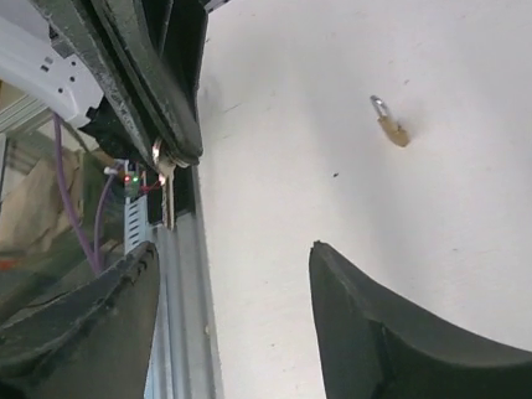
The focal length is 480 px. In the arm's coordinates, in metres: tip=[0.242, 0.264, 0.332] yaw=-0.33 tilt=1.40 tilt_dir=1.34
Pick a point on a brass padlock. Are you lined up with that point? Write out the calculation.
Brass padlock: pixel (396, 134)
Spot straight below the gripper: (434, 375)
Offset right in the image ≈ 0.007 m (measured in the arm's xy plane; from this camera angle, the point appears left of the landing spot)
Offset up in the image ≈ 0.222 m
Image right, in the arm's axes = (cos(yaw), sin(yaw)) = (cos(-0.33), sin(-0.33)) = (0.946, -0.324)
Image up, in the arm's axes = (-sin(yaw), cos(yaw)) = (0.324, 0.946)
Move = offset right * image right + offset up * image up = 0.007 * (0.946, -0.324) + 0.222 * (0.324, 0.946) = (0.079, 0.208) m
Goal = tip + move = (0.242, 0.264) + (0.079, 0.208) = (0.321, 0.472) m
Length of the move = sqrt(0.079^2 + 0.208^2) = 0.222 m
Lined up (within 0.02 m)? 0.222 >= 0.02, so no
